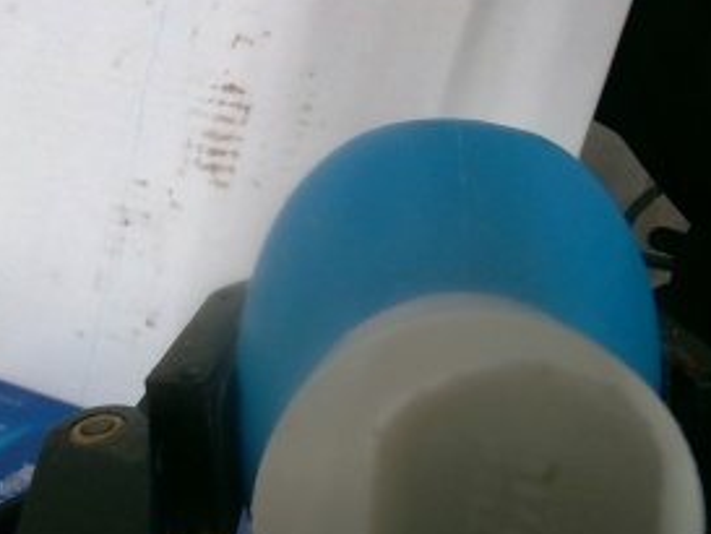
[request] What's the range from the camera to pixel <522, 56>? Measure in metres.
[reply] I'd say 0.374 metres.
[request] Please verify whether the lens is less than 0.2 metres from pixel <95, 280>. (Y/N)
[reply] N.
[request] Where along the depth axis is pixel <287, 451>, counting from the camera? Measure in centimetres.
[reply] Close to 6.1 centimetres.
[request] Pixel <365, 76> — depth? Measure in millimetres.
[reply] Roughly 387 millimetres from the viewpoint.
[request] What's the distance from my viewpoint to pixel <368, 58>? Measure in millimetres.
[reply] It's about 386 millimetres away.
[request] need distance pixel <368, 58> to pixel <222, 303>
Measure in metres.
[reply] About 0.321 metres.
